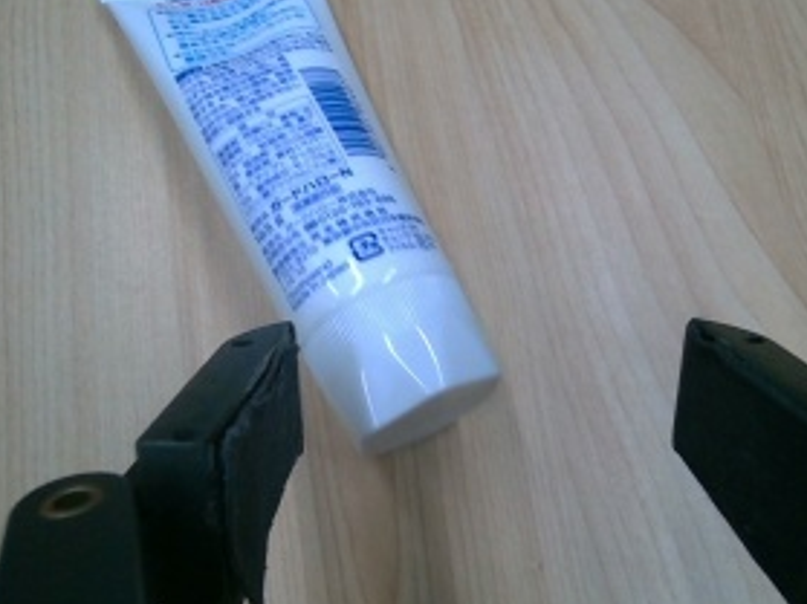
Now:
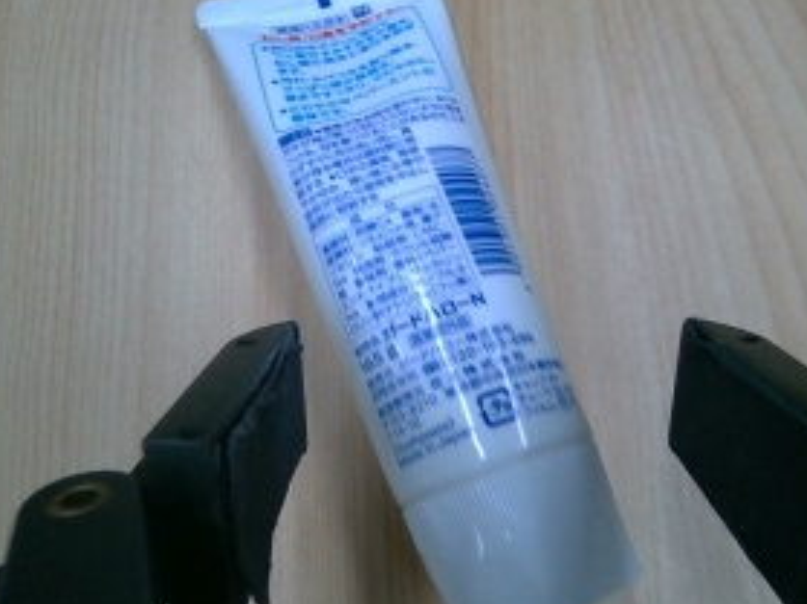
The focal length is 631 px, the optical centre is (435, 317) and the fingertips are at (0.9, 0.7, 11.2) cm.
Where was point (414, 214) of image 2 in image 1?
[290, 117]
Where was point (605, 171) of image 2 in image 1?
[465, 94]
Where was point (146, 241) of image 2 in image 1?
[69, 184]
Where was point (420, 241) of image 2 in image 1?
[297, 135]
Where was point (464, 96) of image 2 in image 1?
[331, 34]
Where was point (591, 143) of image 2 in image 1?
[450, 73]
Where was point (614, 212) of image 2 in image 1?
[474, 125]
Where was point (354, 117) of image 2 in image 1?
[238, 54]
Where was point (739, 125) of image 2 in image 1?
[575, 51]
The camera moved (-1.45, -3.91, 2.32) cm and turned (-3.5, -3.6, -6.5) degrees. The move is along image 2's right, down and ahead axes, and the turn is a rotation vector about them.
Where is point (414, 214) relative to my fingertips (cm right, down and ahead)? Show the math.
Same point in image 1: (290, 117)
Lens distortion: small
Without the rotation = (290, 117) rotated by (3.5, 3.6, 6.5) degrees = (354, 63)
Parallax in y = 63 - 214 = -151 px
Pixels from centre = 63 - 317 = -254 px
Depth = (focal length · move down - pixels from centre · move ahead) / parallax = (631 · (-3.91) - (-254) · 2.32) / (-151) = (-2467.21 - (-589.28)) / (-151) = -1877.93 / (-151) = 12.4 cm
Right of the camera = (x - centre x) · depth / focal length = (414 - 435) · 12.4 / 631 = -0.4 cm
Down from the camera = (y - centre y) · depth / focal length = (214 - 317) · 12.4 / 631 = -2.0 cm
From the fingertips = (right, down, depth) - fingertips = (-0.4, -2.0, 12.4) - (0.9, 0.7, 11.2) = (-1.3, -2.7, 1.2) cm
Between the fingers? no
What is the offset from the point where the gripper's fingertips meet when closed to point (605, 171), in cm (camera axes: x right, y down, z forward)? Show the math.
Same point in image 1: (465, 94)
Lens distortion: small
Without the rotation = (465, 94) rotated by (3.5, 3.6, 6.5) degrees = (534, 55)
Parallax in y = 55 - 171 = -116 px
Pixels from centre = 55 - 317 = -262 px
Depth = (focal length · move down - pixels from centre · move ahead) / parallax = (631 · (-3.91) - (-262) · 2.32) / (-116) = (-2467.21 - (-607.84)) / (-116) = -1859.37 / (-116) = 16.0 cm
Right of the camera = (x - centre x) · depth / focal length = (605 - 435) · 16.0 / 631 = 4.3 cm
Down from the camera = (y - centre y) · depth / focal length = (171 - 317) · 16.0 / 631 = -3.7 cm
From the fingertips = (right, down, depth) - fingertips = (4.3, -3.7, 16.0) - (0.9, 0.7, 11.2) = (3.4, -4.4, 4.8) cm
Between the fingers? no
